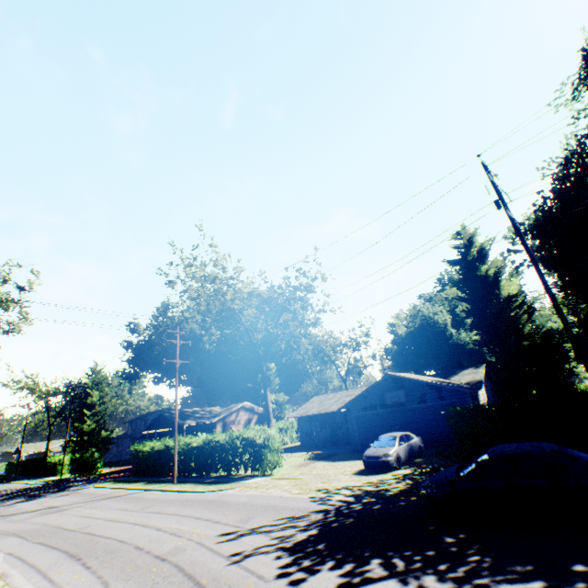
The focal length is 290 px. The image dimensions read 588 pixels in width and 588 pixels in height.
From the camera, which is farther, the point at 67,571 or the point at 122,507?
the point at 122,507

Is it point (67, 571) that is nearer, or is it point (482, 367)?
point (67, 571)

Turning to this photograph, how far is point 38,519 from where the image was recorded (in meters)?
16.5

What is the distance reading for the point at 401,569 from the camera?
6348 millimetres

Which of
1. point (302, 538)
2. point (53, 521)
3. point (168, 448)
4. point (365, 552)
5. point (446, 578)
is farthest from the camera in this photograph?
point (168, 448)

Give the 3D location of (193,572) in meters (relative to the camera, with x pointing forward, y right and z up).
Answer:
(7.54, -2.58, -7.15)

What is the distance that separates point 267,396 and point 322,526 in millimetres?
28849

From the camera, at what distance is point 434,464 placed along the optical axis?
1594 cm

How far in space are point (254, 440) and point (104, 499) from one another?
35.3ft

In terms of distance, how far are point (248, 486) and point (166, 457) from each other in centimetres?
1462

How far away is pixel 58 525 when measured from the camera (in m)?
14.6

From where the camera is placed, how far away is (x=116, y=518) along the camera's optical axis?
14.3 metres

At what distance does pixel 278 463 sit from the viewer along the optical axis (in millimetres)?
19828

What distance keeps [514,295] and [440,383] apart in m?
20.9

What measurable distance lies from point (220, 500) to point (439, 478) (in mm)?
10974

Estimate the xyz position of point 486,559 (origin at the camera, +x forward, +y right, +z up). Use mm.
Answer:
(6238, 4084, -5644)

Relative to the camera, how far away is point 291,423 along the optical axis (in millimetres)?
43688

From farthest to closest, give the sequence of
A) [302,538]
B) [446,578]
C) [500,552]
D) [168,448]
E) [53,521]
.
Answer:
[168,448], [53,521], [302,538], [500,552], [446,578]

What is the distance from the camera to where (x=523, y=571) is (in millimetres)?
5684

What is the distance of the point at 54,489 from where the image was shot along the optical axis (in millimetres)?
29453

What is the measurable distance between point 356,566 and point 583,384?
5139 cm

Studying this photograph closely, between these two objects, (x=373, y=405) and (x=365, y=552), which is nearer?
(x=365, y=552)

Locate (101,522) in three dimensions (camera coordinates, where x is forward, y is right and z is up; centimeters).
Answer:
(1398, -916, -1086)
